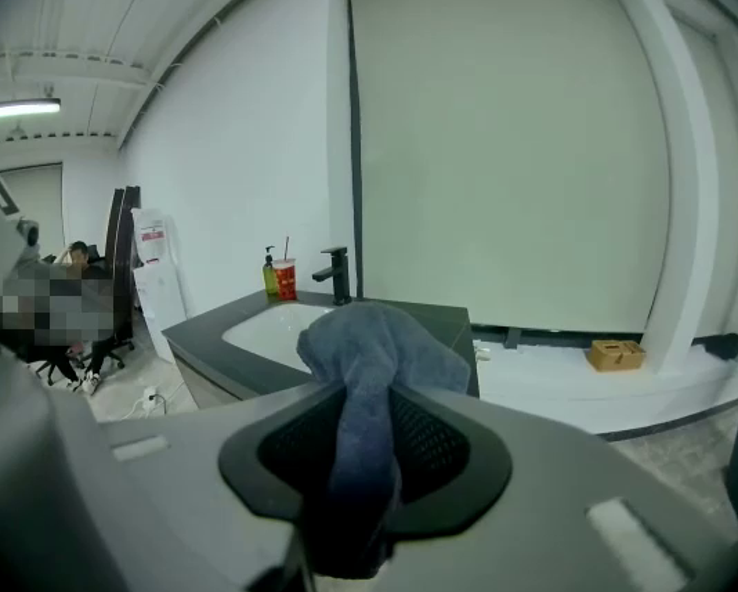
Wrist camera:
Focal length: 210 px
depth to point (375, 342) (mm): 110
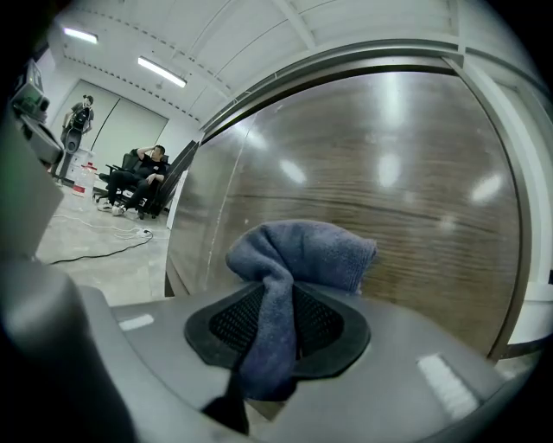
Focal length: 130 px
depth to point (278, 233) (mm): 110
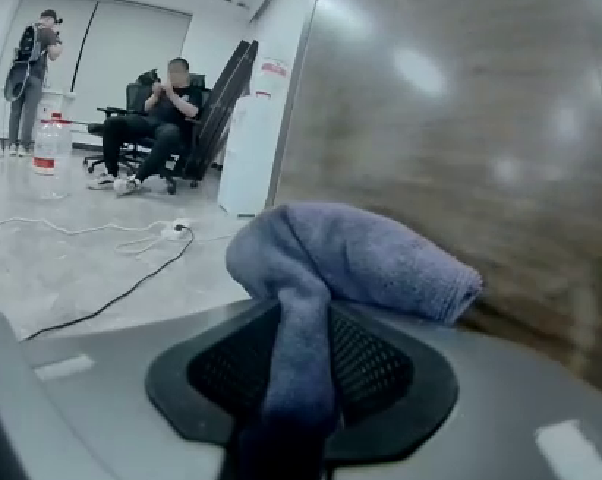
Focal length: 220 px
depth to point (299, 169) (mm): 162
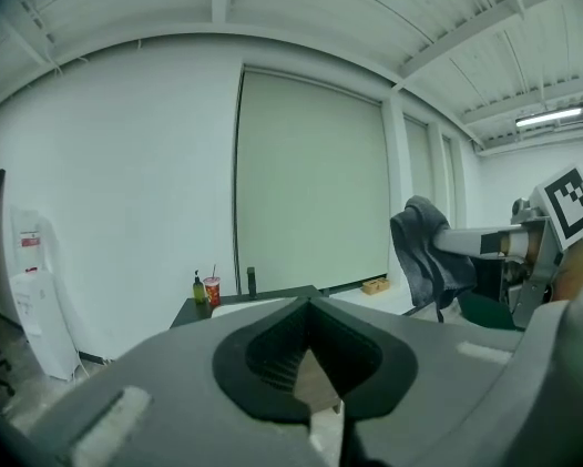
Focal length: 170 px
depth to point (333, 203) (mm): 1414
